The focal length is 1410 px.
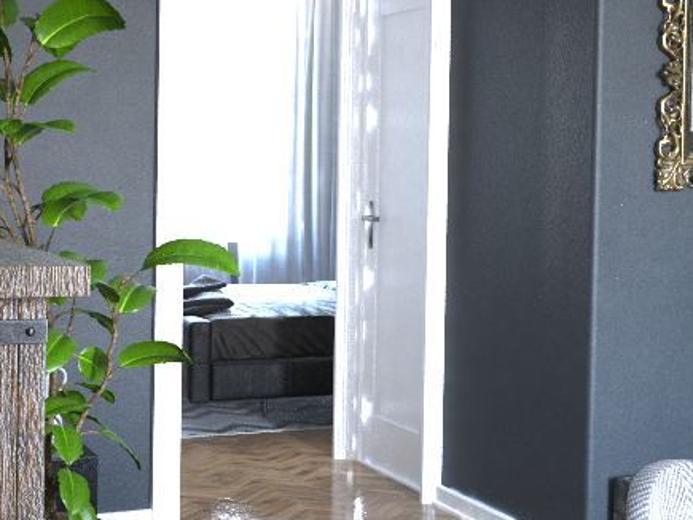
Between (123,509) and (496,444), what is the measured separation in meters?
1.35

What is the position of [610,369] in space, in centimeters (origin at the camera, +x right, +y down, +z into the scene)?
(86, 36, 457)

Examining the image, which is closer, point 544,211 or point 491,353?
point 544,211

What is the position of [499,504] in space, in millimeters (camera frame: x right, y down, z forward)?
(557, 889, 5136)

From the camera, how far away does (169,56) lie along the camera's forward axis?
16.7 feet

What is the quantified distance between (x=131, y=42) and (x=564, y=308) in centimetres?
179

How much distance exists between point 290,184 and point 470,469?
504 centimetres

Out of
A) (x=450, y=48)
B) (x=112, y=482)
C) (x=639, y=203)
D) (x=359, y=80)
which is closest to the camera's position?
(x=639, y=203)

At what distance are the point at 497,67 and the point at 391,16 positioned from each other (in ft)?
3.62

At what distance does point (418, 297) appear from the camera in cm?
586

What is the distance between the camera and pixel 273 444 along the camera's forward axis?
6.84m

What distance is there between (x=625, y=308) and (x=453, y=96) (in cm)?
130

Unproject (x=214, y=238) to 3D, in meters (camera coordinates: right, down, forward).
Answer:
(-0.90, -0.15, 9.89)

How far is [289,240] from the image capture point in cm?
1016

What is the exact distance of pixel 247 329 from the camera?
285 inches

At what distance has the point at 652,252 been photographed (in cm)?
460

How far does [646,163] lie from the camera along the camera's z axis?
4573 millimetres

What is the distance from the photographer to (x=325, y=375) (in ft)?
23.9

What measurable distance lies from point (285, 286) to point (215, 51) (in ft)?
6.94

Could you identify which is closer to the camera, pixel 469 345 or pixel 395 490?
pixel 469 345

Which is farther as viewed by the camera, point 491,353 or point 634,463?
point 491,353

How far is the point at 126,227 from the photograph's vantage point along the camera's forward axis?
512 cm

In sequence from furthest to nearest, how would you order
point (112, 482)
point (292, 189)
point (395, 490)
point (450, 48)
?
point (292, 189) → point (395, 490) → point (450, 48) → point (112, 482)
